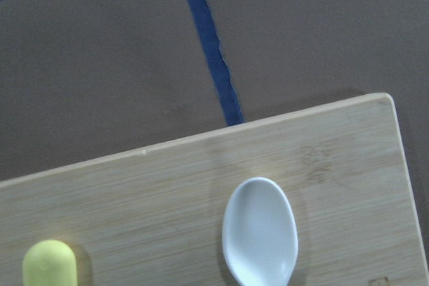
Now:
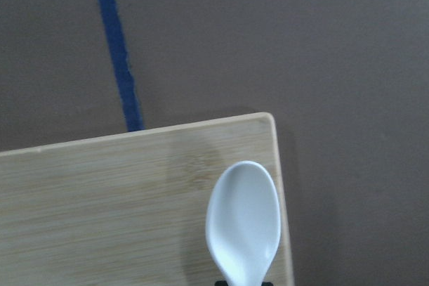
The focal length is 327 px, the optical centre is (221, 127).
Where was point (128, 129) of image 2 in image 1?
[227, 123]
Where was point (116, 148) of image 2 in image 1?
[226, 144]
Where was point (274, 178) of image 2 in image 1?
[400, 164]
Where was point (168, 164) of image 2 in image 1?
[283, 156]
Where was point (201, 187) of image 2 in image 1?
[322, 180]
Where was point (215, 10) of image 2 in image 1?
out of view
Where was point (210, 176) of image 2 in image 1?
[330, 168]
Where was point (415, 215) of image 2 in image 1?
out of view
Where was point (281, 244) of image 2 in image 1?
[415, 237]
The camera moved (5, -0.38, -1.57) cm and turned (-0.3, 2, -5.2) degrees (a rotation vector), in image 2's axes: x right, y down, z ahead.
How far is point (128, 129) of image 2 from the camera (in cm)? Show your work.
Same point in image 1: (227, 123)
Lens distortion: small
With the camera's turn undone = (227, 123) rotated by (0.3, -2, 5.2) degrees = (216, 121)
Disparity in x = 216 − 128 = 88 px
Pixels from centre = 216 − 221 = -5 px
Depth = (focal length × move right − pixels from centre × move ahead) / disparity = (327 × 5 − (-5) × (-1.57)) / 88 = (1635 − 7.85) / 88 = 1627.15 / 88 = 18.5 cm
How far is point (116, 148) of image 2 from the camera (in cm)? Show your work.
Same point in image 1: (226, 144)
Lens distortion: small
With the camera's turn undone = (226, 144) rotated by (0.3, -2, 5.2) degrees = (213, 142)
Disparity in x = 213 − 116 = 97 px
Pixels from centre = 213 − 221 = -8 px
Depth = (focal length × move right − pixels from centre × move ahead) / disparity = (327 × 5 − (-8) × (-1.57)) / 97 = (1635 − 12.56) / 97 = 1622.44 / 97 = 16.7 cm
